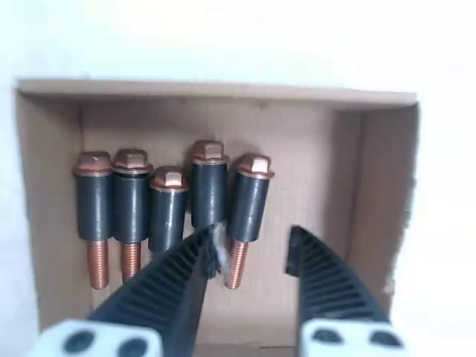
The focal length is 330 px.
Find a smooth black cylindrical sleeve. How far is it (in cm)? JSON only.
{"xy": [250, 191], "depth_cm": 17.0}
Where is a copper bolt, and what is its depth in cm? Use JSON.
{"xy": [97, 248], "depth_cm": 18.0}
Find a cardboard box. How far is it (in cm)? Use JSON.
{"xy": [341, 145], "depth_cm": 18.5}
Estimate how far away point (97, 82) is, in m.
0.124
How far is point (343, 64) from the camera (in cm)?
17.3
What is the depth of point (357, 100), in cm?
13.4
